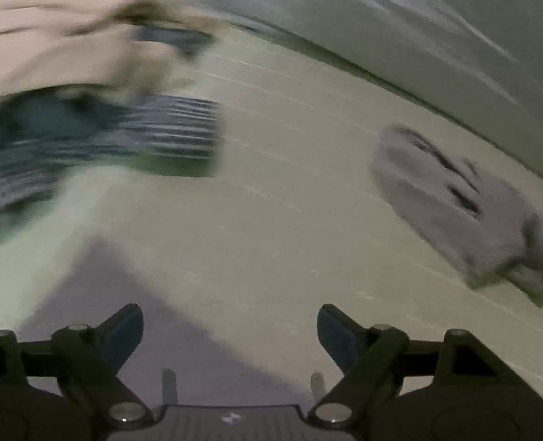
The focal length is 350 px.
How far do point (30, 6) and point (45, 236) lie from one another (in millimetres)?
229

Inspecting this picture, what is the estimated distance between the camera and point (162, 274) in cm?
23.8

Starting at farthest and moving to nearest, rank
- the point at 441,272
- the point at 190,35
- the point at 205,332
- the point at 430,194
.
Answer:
the point at 190,35, the point at 430,194, the point at 441,272, the point at 205,332

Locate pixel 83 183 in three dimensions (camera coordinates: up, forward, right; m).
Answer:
(0.033, 0.275, -0.164)

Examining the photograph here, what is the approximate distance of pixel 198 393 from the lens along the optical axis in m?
0.193

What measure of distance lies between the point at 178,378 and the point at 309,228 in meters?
0.149

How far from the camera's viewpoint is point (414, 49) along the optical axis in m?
0.348

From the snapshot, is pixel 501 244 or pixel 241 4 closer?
pixel 501 244

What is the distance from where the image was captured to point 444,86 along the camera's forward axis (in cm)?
36.4

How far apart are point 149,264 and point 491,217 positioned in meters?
0.324

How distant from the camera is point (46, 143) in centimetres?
25.9

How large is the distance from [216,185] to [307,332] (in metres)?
0.142

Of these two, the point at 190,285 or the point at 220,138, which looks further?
the point at 220,138

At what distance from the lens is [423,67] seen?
36.1 centimetres

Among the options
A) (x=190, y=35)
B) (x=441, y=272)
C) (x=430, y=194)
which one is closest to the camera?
(x=441, y=272)

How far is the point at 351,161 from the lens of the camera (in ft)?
1.074

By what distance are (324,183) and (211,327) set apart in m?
0.159

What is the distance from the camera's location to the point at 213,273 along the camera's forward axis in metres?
0.244

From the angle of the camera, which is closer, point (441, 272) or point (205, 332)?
point (205, 332)

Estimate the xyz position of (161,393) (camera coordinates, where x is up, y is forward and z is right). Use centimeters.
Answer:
(-10.7, 18.9, -6.5)

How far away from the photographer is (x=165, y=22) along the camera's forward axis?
368 mm

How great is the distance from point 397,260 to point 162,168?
0.699 feet

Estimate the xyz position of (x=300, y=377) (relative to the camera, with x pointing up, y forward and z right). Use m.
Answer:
(-0.099, 0.208, 0.020)
